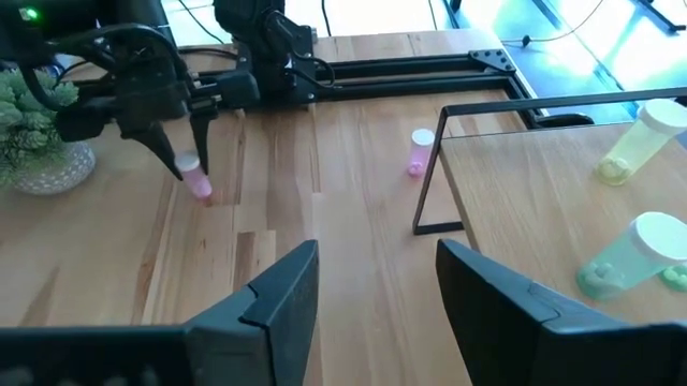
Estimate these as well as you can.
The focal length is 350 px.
the pink medicine bottle at pixel [198, 183] sideways correction (m): 0.190 to the left
axial distance tip to the pink medicine bottle at pixel [198, 183] (m): 0.288
